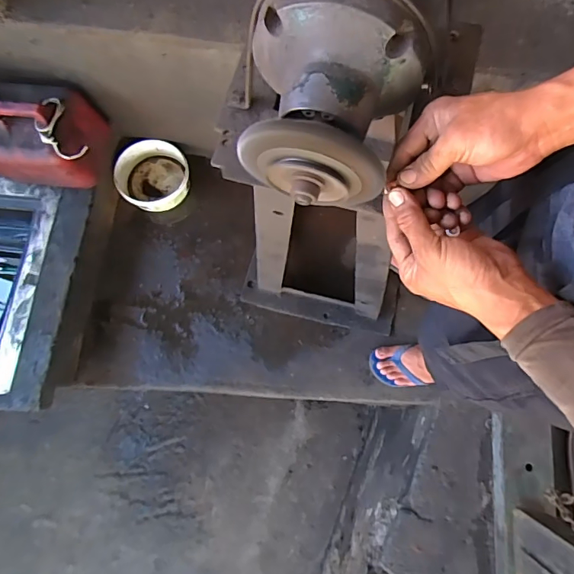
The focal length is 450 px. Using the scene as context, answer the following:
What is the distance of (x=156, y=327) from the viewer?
1329 millimetres

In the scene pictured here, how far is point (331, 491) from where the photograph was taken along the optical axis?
2.00 metres

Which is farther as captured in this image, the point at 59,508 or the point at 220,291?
the point at 59,508

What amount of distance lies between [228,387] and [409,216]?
0.99 meters

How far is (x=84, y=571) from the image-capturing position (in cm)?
204.7

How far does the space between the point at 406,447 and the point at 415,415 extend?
0.09m

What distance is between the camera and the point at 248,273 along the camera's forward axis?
133.3 cm

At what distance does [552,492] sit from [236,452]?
1372 mm

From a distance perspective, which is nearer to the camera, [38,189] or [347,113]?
[347,113]

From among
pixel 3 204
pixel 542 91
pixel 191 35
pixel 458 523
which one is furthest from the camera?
pixel 3 204

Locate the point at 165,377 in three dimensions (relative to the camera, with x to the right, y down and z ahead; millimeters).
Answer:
(-324, 238, 1294)

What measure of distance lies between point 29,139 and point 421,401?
3.877 feet

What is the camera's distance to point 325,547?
1.95 m

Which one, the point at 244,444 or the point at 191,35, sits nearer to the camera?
the point at 191,35

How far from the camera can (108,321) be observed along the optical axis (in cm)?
134.3

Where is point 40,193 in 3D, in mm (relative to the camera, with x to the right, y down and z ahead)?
(-672, -266, 1287)

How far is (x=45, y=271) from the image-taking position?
121.8cm

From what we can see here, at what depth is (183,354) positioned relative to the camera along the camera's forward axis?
1.30m

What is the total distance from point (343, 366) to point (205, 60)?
0.84 m

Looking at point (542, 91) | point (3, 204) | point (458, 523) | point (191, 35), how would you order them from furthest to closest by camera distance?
1. point (3, 204)
2. point (458, 523)
3. point (191, 35)
4. point (542, 91)

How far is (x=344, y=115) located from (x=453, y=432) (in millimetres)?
1071

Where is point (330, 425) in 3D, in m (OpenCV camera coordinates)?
(0.203, 0.602, 2.055)

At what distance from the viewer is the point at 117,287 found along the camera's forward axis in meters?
1.37
